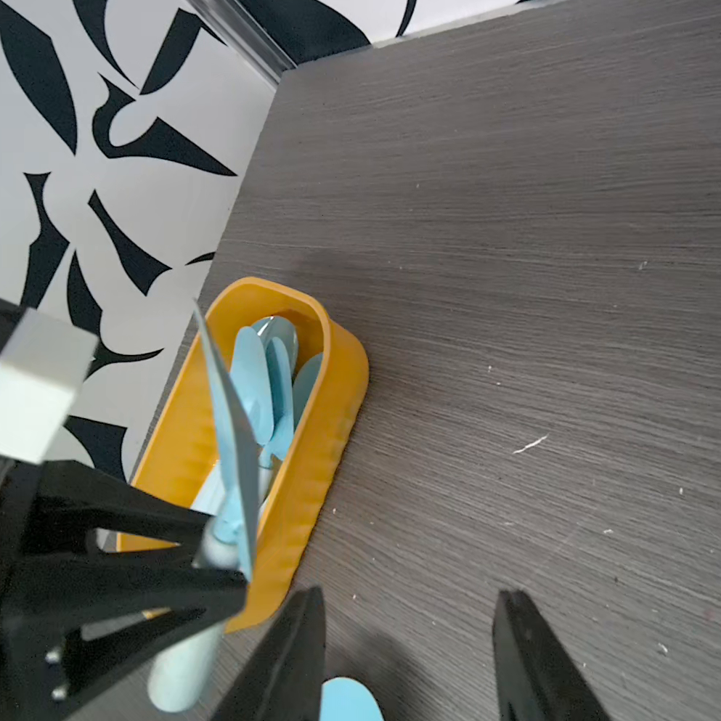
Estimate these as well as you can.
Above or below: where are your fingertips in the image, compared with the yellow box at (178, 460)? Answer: below
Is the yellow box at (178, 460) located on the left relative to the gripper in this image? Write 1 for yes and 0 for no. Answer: 1
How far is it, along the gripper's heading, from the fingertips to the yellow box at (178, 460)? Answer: 10.5 inches
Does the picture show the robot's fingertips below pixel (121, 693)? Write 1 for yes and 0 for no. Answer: 0
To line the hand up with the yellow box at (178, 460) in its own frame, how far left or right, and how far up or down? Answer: left 8.2 inches; down 7.5 inches
